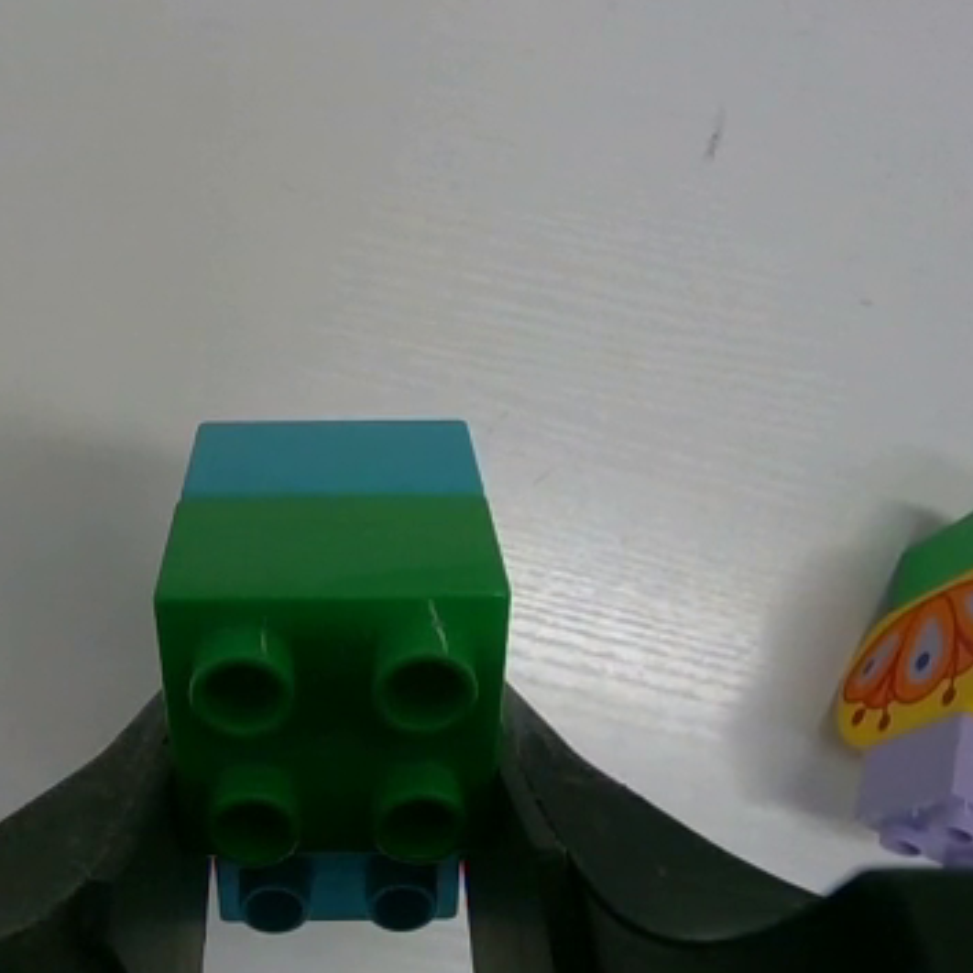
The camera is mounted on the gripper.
Let's figure out how wide the green brick at [333, 628] is. (Unit: millimetres) Format: JSON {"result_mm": 31}
Estimate the distance between the camera and the purple lego at [957, 792]. (Unit: millimetres) Format: JSON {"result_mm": 212}
